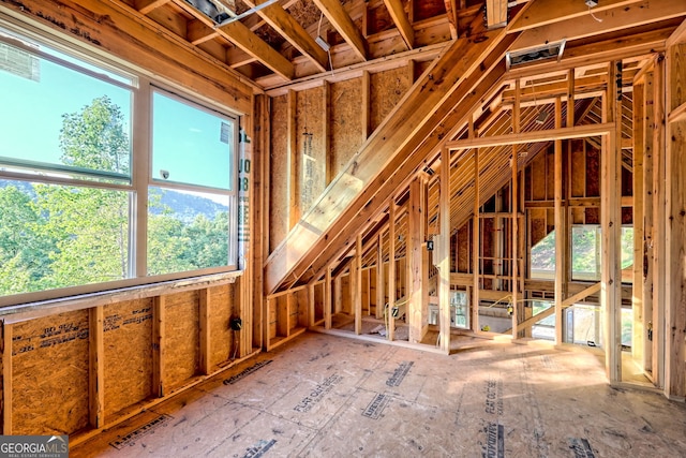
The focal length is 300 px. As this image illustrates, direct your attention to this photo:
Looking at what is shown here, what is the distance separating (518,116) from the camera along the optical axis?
3.08 m

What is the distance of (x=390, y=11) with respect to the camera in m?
2.15

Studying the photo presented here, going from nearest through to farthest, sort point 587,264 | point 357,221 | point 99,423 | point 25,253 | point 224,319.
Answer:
point 25,253 → point 99,423 → point 224,319 → point 357,221 → point 587,264

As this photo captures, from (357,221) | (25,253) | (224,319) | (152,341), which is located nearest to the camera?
(25,253)

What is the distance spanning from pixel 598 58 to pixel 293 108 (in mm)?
2908

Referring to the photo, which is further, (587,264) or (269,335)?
(587,264)

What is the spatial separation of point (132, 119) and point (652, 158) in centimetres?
439

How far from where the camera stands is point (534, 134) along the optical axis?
2859 millimetres

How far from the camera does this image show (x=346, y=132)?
299 centimetres

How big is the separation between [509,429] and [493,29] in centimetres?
295

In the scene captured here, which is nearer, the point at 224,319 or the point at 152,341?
the point at 152,341

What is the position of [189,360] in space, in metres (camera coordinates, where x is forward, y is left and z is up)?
(2.81, 1.43, -1.23)

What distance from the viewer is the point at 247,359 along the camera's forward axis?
128 inches

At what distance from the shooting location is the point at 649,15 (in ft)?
7.26

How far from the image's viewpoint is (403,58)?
262 centimetres

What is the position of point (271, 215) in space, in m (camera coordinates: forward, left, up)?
(3.46, 0.82, 0.16)

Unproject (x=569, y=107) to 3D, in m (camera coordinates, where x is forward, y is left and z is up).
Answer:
(2.88, -2.16, 1.16)

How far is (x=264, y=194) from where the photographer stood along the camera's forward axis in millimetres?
3375

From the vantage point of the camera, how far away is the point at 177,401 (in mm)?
2471

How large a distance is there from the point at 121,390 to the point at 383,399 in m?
2.04

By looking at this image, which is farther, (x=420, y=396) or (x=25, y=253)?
(x=420, y=396)

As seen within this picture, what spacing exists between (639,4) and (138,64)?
3.73 meters

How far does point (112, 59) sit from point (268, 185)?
166cm
